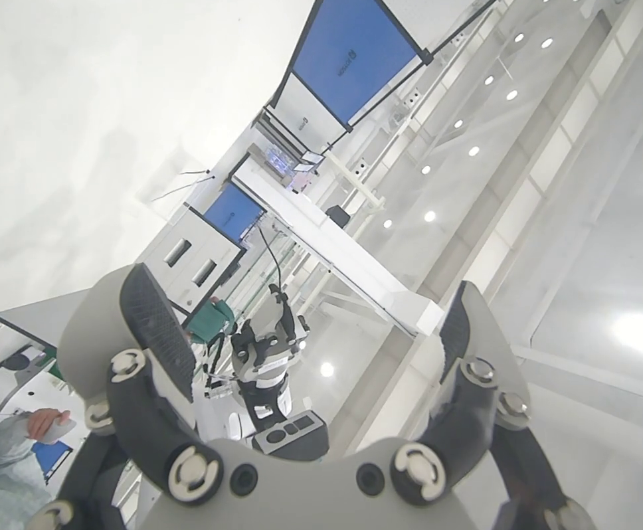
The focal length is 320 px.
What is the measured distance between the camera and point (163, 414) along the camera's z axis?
0.072 m

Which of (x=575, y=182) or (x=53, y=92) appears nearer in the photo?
(x=53, y=92)

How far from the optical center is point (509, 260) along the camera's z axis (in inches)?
150.80

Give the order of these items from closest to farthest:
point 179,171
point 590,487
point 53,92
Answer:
point 53,92 → point 179,171 → point 590,487

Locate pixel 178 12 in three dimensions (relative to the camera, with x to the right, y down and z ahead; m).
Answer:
(-0.101, -0.177, 0.204)

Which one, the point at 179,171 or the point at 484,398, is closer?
the point at 484,398

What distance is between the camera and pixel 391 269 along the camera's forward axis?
4619 millimetres

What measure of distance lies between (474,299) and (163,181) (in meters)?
0.488

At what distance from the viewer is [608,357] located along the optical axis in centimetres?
278.0

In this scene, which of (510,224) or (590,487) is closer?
(590,487)

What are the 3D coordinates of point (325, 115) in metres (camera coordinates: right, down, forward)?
(0.041, -1.587, 3.172)

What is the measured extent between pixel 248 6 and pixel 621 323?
151.30 inches

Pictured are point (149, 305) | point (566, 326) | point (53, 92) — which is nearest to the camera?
point (149, 305)

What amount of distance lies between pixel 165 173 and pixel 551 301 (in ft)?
13.035

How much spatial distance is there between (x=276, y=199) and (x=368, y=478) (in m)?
4.000

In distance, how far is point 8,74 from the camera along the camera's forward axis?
126mm

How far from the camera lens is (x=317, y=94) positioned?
3003 millimetres

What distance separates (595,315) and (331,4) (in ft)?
11.865

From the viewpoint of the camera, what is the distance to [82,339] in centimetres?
8.2

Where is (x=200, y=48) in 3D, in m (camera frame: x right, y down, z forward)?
(-0.112, -0.199, 0.269)

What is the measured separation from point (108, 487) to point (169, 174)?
472mm

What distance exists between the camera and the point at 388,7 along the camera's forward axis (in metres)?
2.101

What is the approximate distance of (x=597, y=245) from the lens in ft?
10.563
